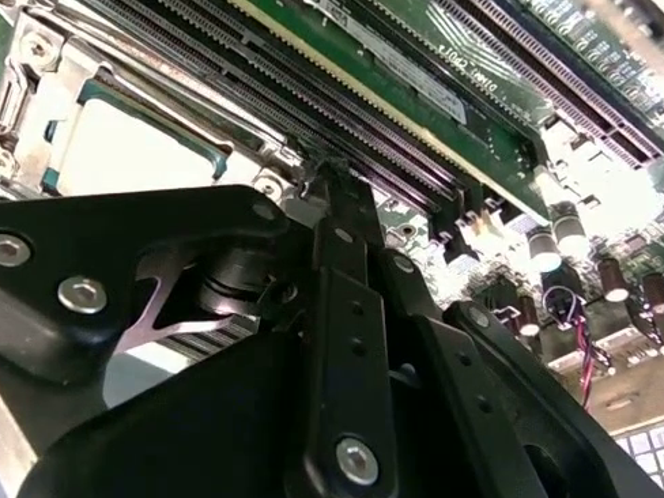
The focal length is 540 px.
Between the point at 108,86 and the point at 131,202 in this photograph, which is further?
the point at 108,86

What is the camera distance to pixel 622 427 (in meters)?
0.175

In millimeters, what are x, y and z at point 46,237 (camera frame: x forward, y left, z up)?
(79, 43, 2)

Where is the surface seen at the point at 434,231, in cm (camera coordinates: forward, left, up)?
(15.4, -2.9, 0.5)

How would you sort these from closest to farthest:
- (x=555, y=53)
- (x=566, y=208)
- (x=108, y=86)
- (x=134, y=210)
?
(x=134, y=210), (x=555, y=53), (x=108, y=86), (x=566, y=208)

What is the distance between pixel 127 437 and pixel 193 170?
10.0cm

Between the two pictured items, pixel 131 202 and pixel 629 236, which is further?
pixel 629 236

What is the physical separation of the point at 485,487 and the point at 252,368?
0.116 ft

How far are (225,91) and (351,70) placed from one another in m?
0.049

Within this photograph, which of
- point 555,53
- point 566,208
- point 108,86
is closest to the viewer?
point 555,53

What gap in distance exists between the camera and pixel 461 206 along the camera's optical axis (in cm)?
15.1

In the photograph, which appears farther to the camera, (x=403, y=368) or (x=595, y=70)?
(x=595, y=70)

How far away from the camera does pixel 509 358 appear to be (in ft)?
0.371

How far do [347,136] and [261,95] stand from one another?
0.084 ft

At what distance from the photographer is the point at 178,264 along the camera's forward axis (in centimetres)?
10.0

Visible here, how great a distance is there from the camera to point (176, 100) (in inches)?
5.49

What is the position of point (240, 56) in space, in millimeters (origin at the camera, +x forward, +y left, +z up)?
(128, 22, 47)

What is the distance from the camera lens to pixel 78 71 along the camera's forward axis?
0.131 m

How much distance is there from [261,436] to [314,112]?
0.090m

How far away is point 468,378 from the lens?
0.090m

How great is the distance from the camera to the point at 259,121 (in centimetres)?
14.4

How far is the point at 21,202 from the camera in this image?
8.2 cm
